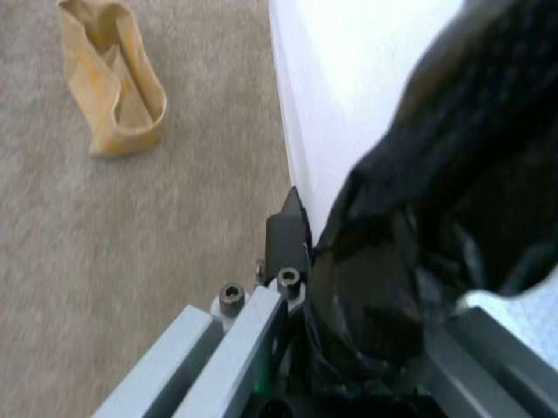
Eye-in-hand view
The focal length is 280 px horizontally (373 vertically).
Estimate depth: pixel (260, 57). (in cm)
53.6
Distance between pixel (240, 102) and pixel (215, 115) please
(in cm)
5.0
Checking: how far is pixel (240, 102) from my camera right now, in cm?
49.2
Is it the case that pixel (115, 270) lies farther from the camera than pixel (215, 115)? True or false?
False
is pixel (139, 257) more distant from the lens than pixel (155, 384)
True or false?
True
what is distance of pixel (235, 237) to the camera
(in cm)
42.2
